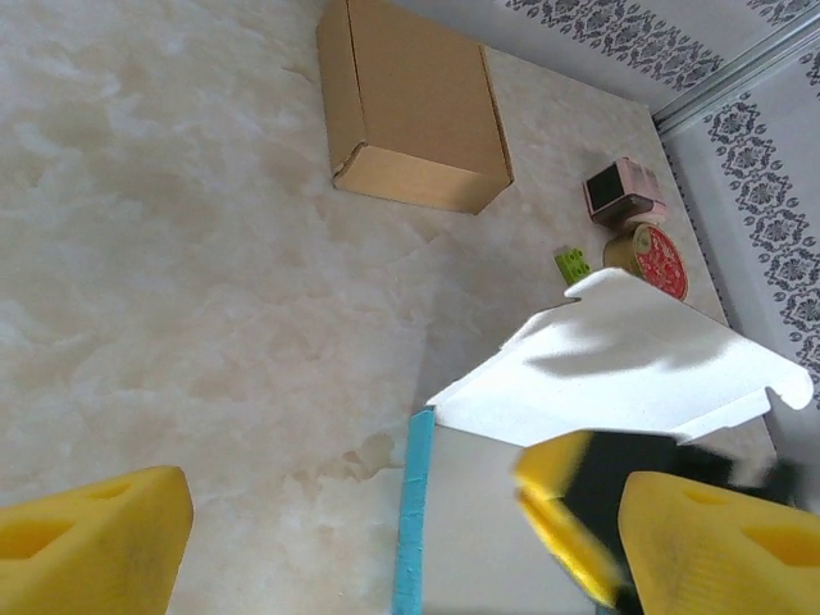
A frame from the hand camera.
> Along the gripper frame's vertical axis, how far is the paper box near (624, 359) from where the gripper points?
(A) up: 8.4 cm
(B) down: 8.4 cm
(B)
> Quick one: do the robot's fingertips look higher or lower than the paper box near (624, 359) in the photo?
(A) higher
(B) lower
(B)
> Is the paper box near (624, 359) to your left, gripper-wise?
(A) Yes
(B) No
(B)
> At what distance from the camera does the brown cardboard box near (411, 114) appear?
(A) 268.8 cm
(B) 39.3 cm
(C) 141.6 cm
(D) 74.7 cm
(B)
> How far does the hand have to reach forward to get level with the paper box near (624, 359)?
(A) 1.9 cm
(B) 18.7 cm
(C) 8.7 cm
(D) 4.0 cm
(B)
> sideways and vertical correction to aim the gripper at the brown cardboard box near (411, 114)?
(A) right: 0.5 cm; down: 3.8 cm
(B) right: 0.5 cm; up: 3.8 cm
(B)
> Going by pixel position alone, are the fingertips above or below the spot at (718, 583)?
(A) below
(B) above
(B)
